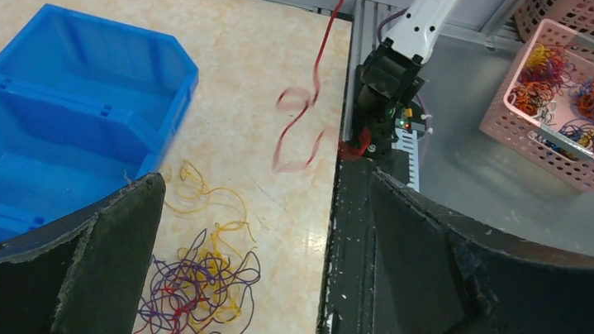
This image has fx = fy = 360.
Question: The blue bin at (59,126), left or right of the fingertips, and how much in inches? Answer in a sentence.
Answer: Compared with the fingertips, the blue bin at (59,126) sits off to the side by 11.1 in to the left.

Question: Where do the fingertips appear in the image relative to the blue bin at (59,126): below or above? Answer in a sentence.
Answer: The fingertips appear below the blue bin at (59,126) in the image.

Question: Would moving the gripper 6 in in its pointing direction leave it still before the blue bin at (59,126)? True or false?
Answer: True

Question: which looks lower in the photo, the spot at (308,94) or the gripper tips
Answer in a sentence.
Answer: The gripper tips are lower in the photo.

